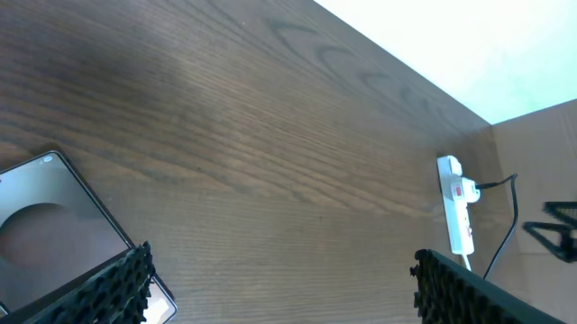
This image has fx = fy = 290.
Looking down the gripper's axis, the fingertips are behind the phone at [63, 235] by 9.3 centimeters.
The horizontal offset in the image from the tool tip to the phone at [63, 235] is 16.3 centimeters to the left.
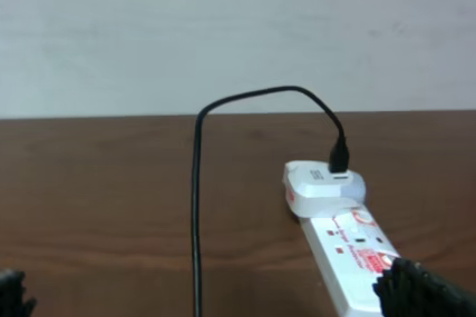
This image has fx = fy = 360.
Looking down the gripper's axis, the fingertips are behind the white adapter at [350, 246] by 17.8 centimeters.
The horizontal offset in the image from the tool tip to the white adapter at [350, 246] is 13.2 centimeters to the right.
